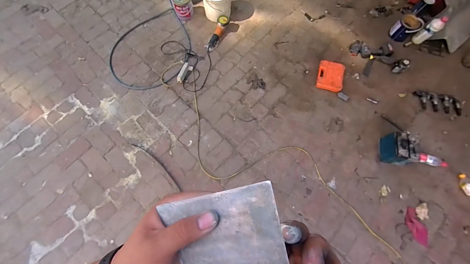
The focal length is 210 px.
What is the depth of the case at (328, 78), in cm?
164.8
